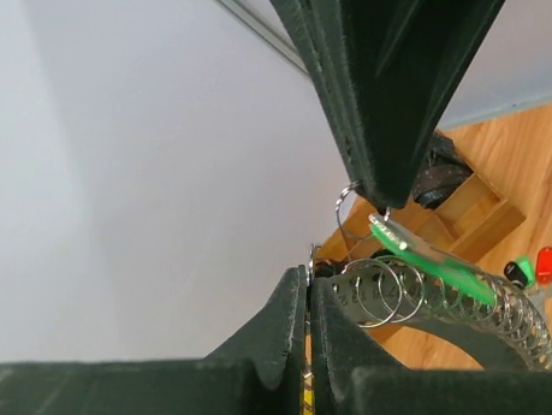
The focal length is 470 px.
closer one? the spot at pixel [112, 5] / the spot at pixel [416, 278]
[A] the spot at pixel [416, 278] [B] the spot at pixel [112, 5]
A
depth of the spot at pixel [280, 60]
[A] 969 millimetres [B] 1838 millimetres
A
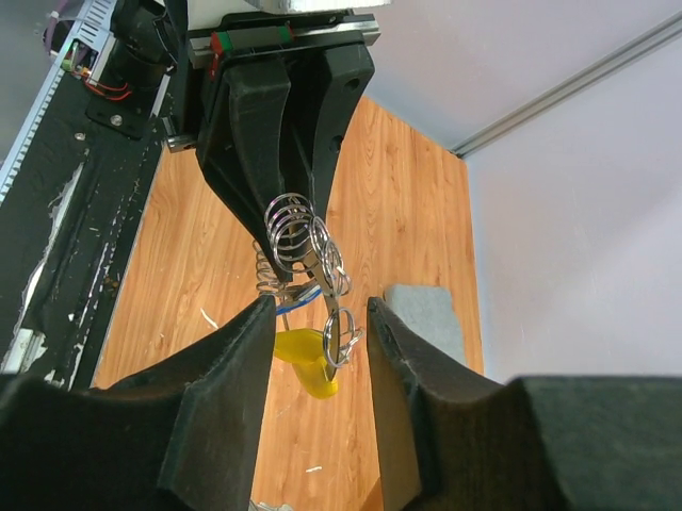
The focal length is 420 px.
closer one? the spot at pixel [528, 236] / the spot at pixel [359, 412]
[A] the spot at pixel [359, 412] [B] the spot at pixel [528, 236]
A
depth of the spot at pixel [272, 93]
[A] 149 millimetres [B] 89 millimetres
A
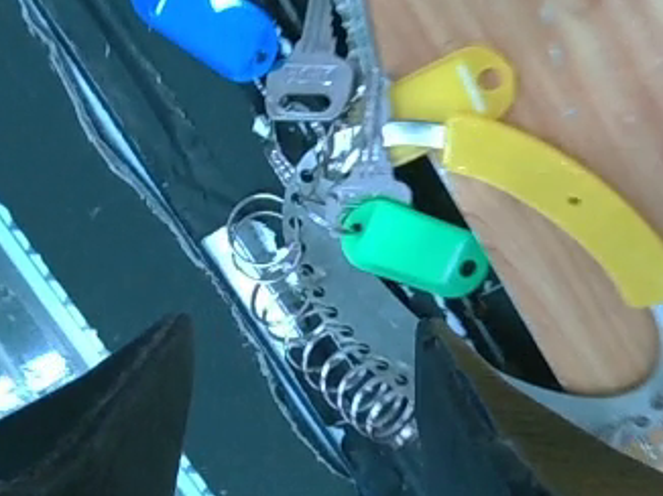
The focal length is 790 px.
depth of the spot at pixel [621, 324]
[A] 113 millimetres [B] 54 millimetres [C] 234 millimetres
C
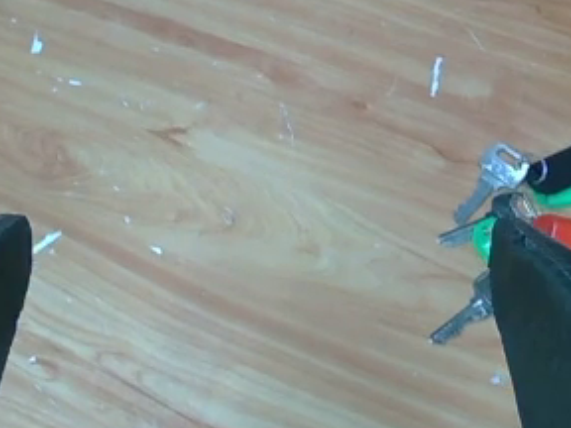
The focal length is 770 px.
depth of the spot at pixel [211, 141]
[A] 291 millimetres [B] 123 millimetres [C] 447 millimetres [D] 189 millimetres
C
